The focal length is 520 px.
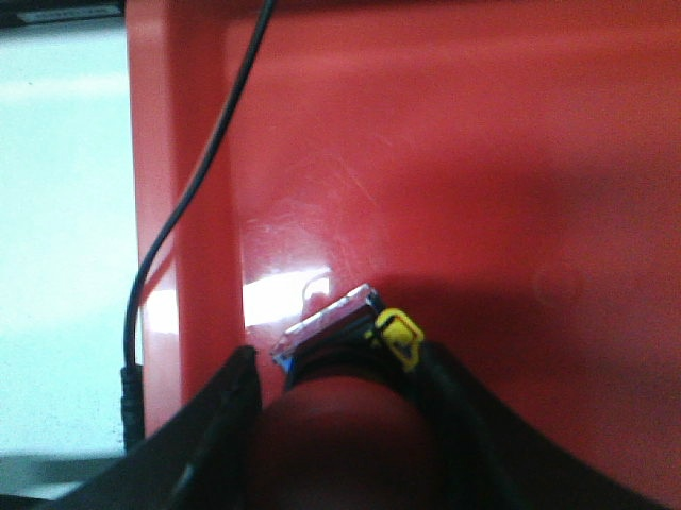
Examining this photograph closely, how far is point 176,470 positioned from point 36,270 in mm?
157

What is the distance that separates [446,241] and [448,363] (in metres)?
0.09

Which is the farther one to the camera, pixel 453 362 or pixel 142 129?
pixel 142 129

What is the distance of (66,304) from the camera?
7.69 inches

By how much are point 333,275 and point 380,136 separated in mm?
53

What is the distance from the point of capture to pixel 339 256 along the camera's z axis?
18.9 centimetres

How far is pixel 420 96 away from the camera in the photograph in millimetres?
190

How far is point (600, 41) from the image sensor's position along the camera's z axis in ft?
0.61

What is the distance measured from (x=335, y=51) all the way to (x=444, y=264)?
0.09 m

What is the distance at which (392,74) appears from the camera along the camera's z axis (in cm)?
19.1

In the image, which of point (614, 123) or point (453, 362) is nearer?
point (453, 362)

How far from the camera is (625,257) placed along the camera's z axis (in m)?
0.18

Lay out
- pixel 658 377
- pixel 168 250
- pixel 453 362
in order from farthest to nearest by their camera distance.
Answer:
pixel 658 377 > pixel 168 250 > pixel 453 362

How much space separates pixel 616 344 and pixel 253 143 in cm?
14.7

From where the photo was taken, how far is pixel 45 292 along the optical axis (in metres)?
0.20

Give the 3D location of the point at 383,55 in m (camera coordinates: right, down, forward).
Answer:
(0.017, -0.068, 0.191)

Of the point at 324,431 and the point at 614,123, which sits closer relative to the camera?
the point at 324,431

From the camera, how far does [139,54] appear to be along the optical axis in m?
0.17

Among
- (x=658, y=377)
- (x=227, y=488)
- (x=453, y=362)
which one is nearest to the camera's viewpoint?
(x=227, y=488)

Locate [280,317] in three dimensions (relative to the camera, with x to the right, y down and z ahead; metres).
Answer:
(-0.020, 0.027, 0.189)

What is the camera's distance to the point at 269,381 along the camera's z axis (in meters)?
0.19

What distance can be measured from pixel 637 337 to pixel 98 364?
0.19 m

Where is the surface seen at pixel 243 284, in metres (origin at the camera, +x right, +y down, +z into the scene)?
(-0.034, 0.015, 0.189)
